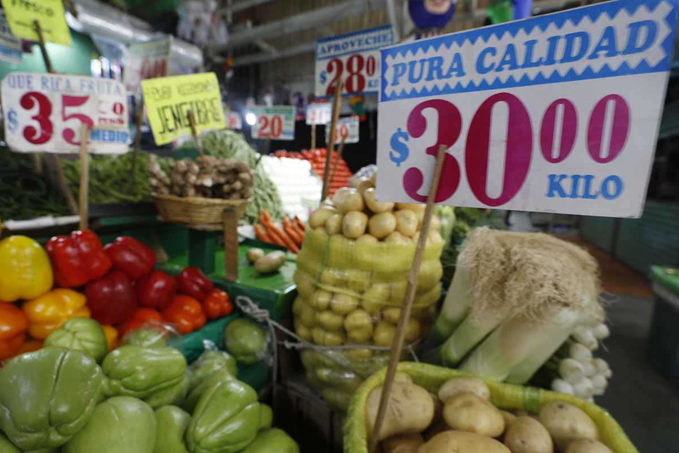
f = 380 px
Prompt: Is it the yellow bell pepper at 54,311 or the wooden stick at 331,137 that's farther from the camera?
Response: The wooden stick

Prompt: the wooden stick at 331,137 how wide
Response: 1.3 cm

Prompt: How broad is the potato at 400,410?
Response: 7.2 cm

